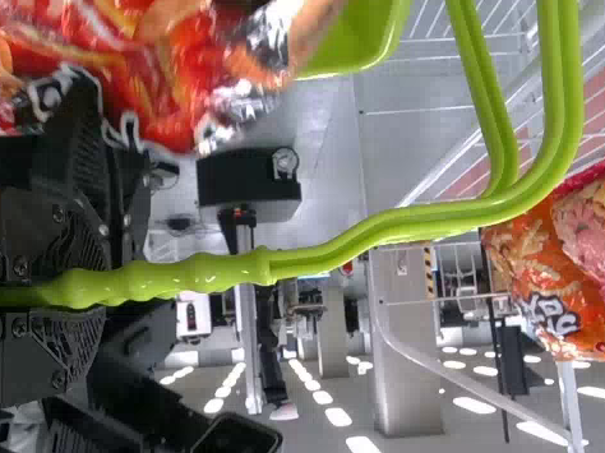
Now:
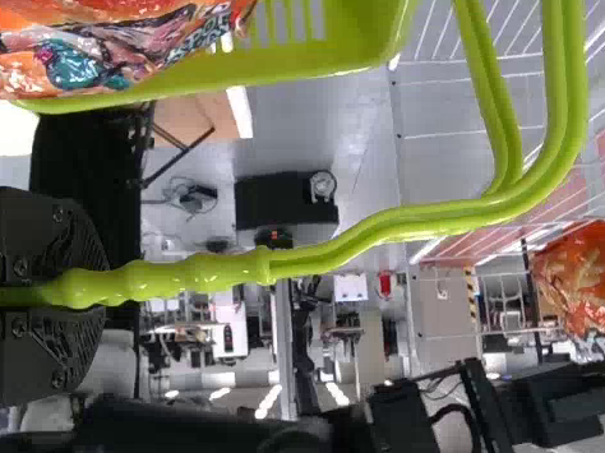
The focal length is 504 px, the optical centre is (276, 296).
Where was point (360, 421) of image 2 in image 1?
moved
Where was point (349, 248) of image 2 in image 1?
moved
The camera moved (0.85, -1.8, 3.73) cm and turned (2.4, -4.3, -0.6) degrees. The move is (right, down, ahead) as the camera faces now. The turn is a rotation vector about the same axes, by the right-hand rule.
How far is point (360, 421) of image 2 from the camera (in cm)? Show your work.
Match in image 1: it moved, so can't triangulate
Depth by eye: about 39.8 cm
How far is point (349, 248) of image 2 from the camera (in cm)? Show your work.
Match in image 1: it moved, so can't triangulate
Depth by eye: about 18.2 cm
